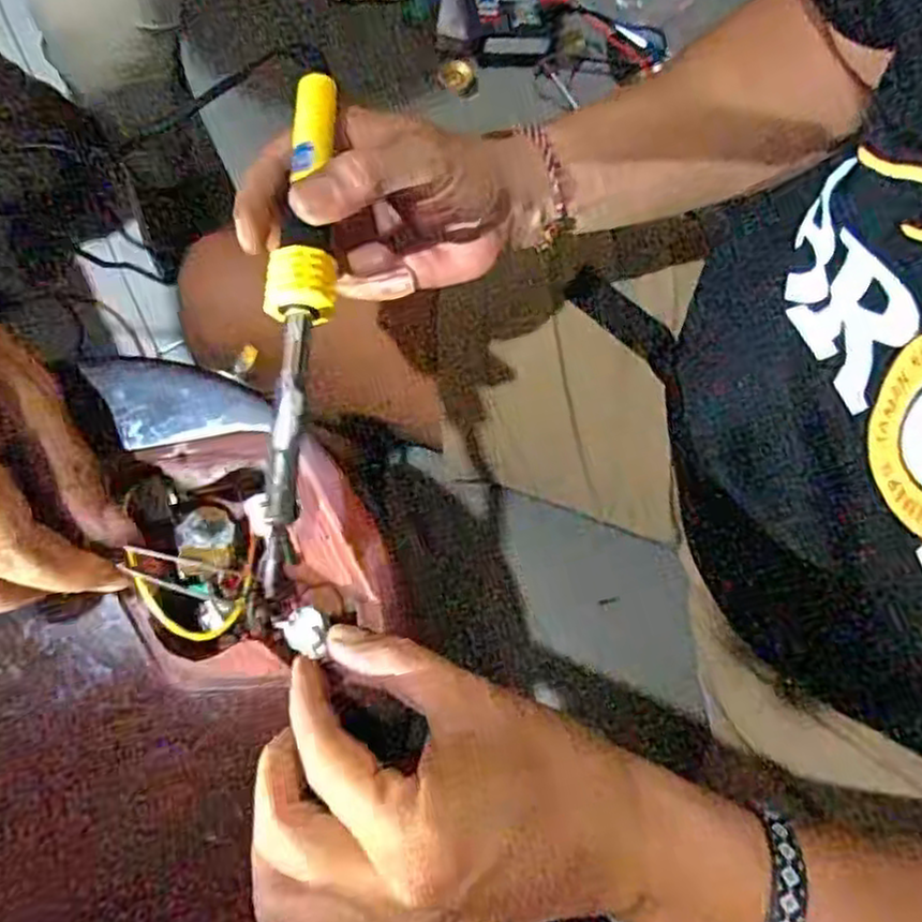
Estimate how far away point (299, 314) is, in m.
0.28
